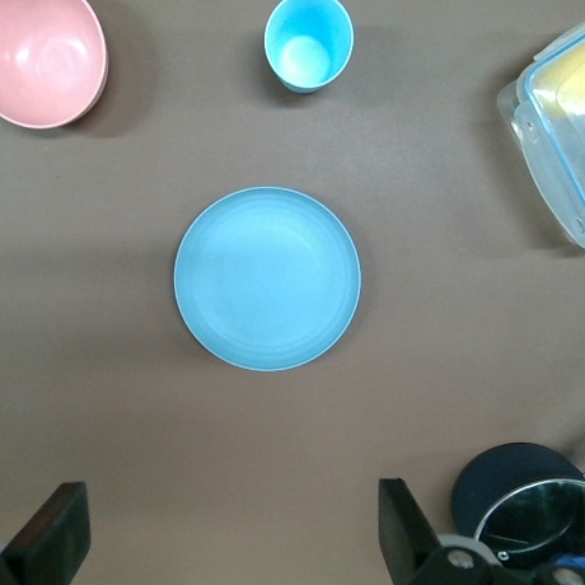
need width of the light blue plate @ 267,279
Tell me briefly.
Answer: Approximately 8.0 inches.
What's the distance to the light blue plate @ 267,279 from the camera position? Tell me briefly.
Answer: Roughly 21.3 inches from the viewpoint.
